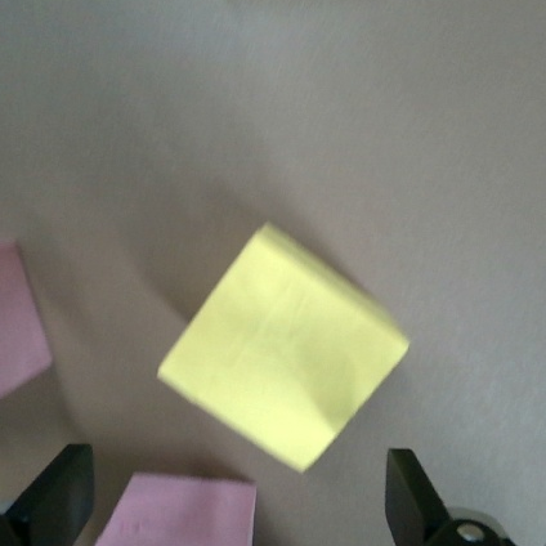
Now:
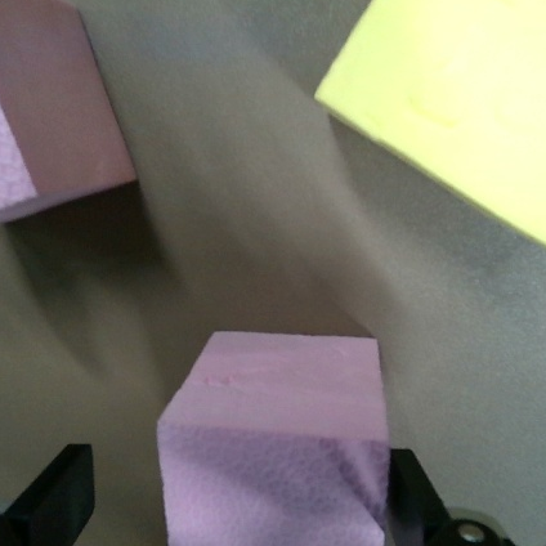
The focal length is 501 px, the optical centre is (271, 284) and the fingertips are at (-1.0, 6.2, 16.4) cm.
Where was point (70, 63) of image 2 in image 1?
[6, 292]
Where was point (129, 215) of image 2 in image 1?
[45, 386]
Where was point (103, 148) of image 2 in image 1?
[26, 351]
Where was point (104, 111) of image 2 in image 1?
[30, 317]
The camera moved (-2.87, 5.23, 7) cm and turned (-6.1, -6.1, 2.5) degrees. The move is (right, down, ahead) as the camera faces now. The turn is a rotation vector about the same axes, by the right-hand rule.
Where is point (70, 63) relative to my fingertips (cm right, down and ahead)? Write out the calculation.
In image 1: (6, 292)
Lens distortion: small
With the camera's turn undone = (6, 292) rotated by (6.1, 6.1, -2.5) degrees = (70, 249)
Disparity in y = 249 - 63 = 186 px
Pixels from centre = 249 - 284 = -35 px
Depth = (focal length * move down - pixels from centre * move ahead) / disparity = (501 * 5.23 - (-35) * 7) / 186 = (2620.23 - (-245)) / 186 = 2865.23 / 186 = 15.4 cm
Right of the camera ≈ -6.3 cm
Down from the camera ≈ -6.9 cm
Offset = (right, down, depth) - fingertips = (-6.3, -6.9, 15.4) - (-1.0, 6.2, 16.4) = (-5.3, -13.1, -1.0) cm
Would the fingertips close on that exact spot? no
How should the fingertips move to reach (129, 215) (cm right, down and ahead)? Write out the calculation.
In image 1: (45, 386)
Lens distortion: small
With the camera's turn undone = (45, 386) rotated by (6.1, 6.1, -2.5) degrees = (113, 337)
Disparity in y = 337 - 215 = 122 px
Pixels from centre = 337 - 284 = 53 px
Depth = (focal length * move down - pixels from centre * move ahead) / disparity = (501 * 5.23 - 53 * 7) / 122 = (2620.23 - 371) / 122 = 2249.23 / 122 = 18.4 cm
Right of the camera = (x - centre x) * depth / focal length = (129 - 271) * 18.4 / 501 = -5.2 cm
Down from the camera = (y - centre y) * depth / focal length = (215 - 284) * 18.4 / 501 = -2.5 cm
Offset = (right, down, depth) - fingertips = (-5.2, -2.5, 18.4) - (-1.0, 6.2, 16.4) = (-4.2, -8.7, 2.0) cm
Would the fingertips close on that exact spot? no
